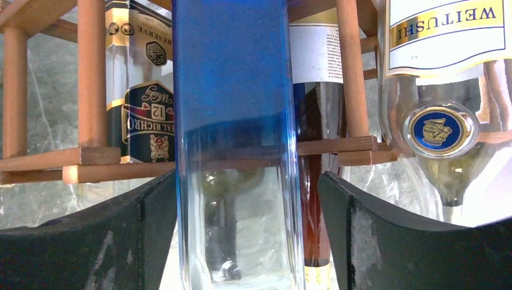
- What is the separation between the fingertips and the wine rack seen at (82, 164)?
- I estimate 8.4 centimeters.
- What is the separation between the fingertips and the bottle seen at (445, 51)?
- I estimate 13.4 centimeters.
